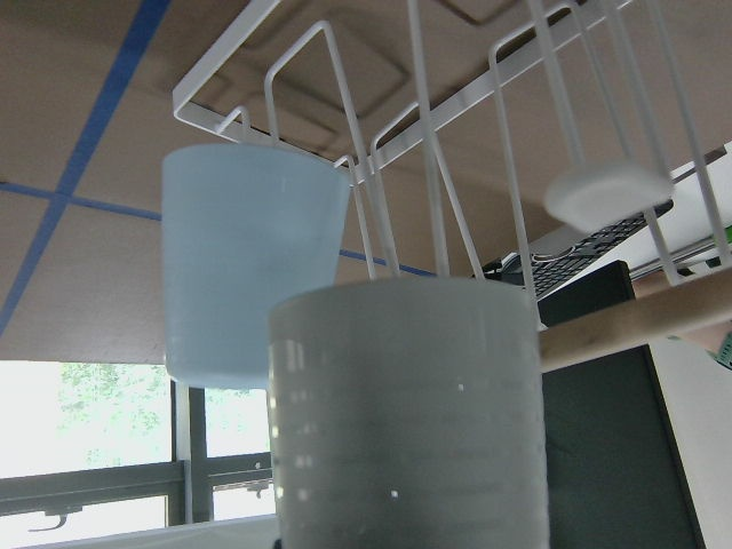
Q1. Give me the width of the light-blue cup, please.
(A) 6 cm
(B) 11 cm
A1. A

